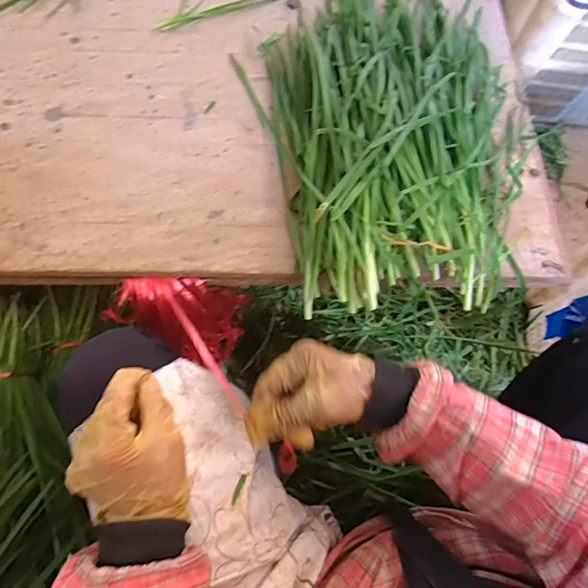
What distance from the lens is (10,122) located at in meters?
0.494

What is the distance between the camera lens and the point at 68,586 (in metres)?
0.278

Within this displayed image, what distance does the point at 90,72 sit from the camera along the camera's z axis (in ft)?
1.734

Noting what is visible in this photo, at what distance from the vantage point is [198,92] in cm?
52.8

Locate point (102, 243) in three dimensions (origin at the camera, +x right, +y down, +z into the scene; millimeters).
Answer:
(-199, -52, 440)

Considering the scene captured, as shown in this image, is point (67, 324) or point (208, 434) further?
point (67, 324)

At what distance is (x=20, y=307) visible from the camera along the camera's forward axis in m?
0.556

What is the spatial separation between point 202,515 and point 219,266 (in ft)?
0.755

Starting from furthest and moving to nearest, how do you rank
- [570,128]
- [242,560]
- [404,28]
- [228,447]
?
[570,128] > [404,28] > [228,447] > [242,560]

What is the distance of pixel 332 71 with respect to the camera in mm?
509

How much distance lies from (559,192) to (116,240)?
948mm

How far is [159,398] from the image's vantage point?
329 mm

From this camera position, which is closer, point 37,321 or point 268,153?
point 268,153

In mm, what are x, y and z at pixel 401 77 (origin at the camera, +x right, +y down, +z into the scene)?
(124, -251, 504)

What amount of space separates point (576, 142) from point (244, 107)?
0.877 meters

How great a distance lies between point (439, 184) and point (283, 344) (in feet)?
1.384

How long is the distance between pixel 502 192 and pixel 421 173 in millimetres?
118

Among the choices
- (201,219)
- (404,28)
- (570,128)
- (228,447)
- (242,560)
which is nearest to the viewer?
(242,560)

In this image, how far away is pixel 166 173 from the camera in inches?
18.91

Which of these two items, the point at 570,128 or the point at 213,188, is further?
the point at 570,128

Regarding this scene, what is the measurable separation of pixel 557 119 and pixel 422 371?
0.958 meters

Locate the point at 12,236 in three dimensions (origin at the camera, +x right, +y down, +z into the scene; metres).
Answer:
(-0.292, -0.060, 0.438)

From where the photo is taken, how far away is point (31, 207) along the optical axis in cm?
45.3
